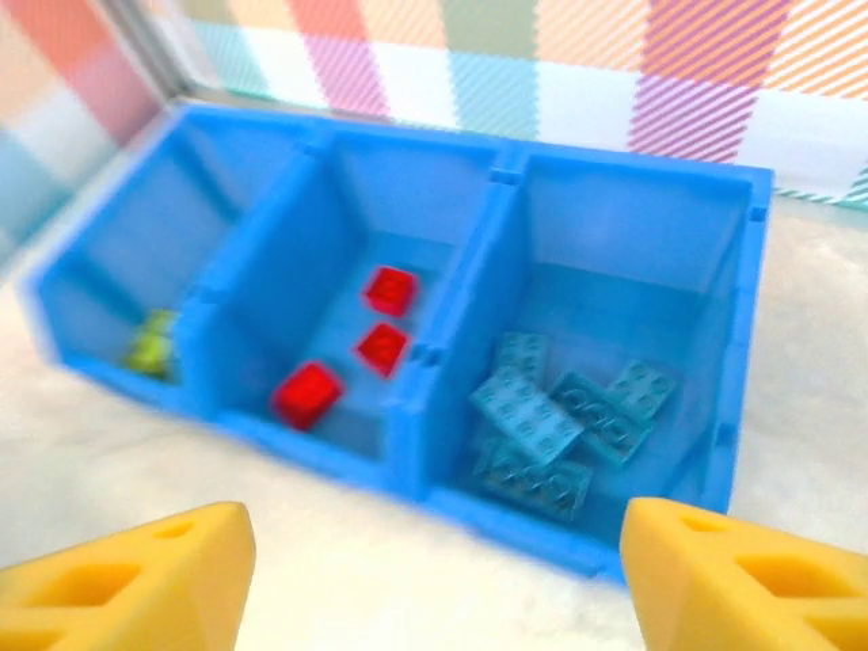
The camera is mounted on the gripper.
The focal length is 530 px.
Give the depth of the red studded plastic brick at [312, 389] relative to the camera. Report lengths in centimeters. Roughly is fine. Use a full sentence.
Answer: The camera sees the red studded plastic brick at [312, 389] at a depth of 39 cm.
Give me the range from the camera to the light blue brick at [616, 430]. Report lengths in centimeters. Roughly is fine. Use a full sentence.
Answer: The range from the camera to the light blue brick at [616, 430] is 34 cm.
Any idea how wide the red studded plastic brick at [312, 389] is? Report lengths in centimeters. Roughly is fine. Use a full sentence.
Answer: The width across the red studded plastic brick at [312, 389] works out to 5 cm.
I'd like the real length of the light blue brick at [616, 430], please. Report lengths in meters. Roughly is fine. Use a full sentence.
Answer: At its longest, the light blue brick at [616, 430] measures roughly 0.06 m.
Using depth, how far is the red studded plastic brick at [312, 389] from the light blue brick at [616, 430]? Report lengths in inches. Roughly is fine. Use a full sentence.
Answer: The distance of the red studded plastic brick at [312, 389] from the light blue brick at [616, 430] is about 8 in.
